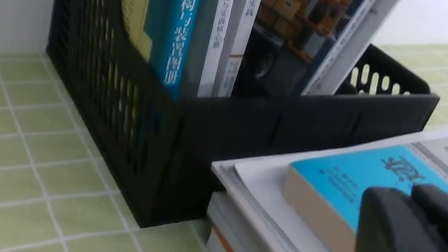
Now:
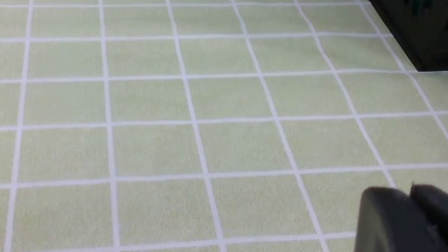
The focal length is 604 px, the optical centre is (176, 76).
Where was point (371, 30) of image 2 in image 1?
[101, 187]
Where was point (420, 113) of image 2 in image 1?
out of view
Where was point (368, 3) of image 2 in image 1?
[101, 158]
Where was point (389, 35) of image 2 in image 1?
[117, 191]
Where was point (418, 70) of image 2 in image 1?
[140, 227]
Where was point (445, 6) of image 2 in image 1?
[156, 171]
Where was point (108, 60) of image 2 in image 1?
out of view
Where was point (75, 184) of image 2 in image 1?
out of view
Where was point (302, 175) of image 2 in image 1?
out of view
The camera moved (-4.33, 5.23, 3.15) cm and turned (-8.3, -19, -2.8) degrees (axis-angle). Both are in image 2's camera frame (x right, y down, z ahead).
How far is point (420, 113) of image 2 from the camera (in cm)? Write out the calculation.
Same point in image 1: out of view, so can't triangulate
Depth by eye ≈ 37.3 cm
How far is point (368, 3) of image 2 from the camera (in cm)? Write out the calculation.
Same point in image 1: (101, 158)
Lens distortion: small
Without the rotation = (101, 158) rotated by (8.3, 19, 2.8) degrees = (302, 71)
Shift in y = 71 − 3 = 68 px
Pixels from centre = 71 − 76 = -5 px
Depth = (focal length × move down − pixels from centre × move ahead) / shift = (604 × 5.23 − (-5) × 3.15) / 68 = (3158.92 − (-15.75)) / 68 = 3174.67 / 68 = 46.7 cm
